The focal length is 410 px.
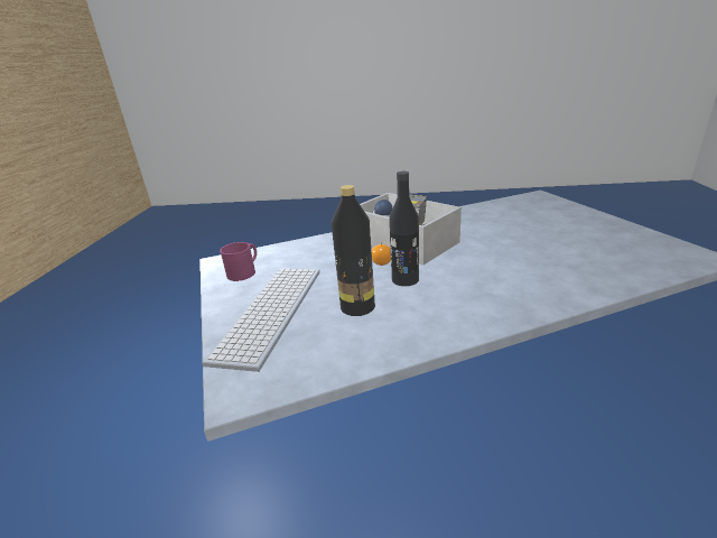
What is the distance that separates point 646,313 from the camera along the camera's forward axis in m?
2.071

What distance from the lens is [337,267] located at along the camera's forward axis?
0.973 m

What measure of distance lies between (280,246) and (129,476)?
97.3 centimetres

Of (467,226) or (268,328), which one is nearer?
(268,328)

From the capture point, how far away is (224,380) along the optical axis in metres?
0.841

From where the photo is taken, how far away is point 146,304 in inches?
99.59

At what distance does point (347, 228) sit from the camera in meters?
0.905

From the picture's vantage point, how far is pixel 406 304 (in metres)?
1.043

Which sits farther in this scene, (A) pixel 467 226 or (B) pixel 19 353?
(B) pixel 19 353

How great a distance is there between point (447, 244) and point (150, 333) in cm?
175.0

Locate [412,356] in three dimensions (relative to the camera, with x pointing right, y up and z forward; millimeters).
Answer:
(113, -183, 862)

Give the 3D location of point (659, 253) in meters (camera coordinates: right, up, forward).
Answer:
(0.856, 0.043, 1.177)

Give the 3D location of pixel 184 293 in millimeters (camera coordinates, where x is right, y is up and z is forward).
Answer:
(-1104, -153, 2620)

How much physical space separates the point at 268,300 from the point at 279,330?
139mm

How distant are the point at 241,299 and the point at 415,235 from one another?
0.497 m

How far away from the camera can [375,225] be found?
1301 millimetres

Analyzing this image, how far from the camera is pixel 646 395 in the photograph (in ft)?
5.273

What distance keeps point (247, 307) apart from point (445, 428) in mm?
919

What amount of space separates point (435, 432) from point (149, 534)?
38.73 inches

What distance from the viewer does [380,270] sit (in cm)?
121.4

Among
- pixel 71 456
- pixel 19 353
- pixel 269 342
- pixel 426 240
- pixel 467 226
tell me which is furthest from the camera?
pixel 19 353

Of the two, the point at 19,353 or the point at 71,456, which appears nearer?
the point at 71,456

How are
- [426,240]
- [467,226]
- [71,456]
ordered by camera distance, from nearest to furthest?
[426,240] < [467,226] < [71,456]
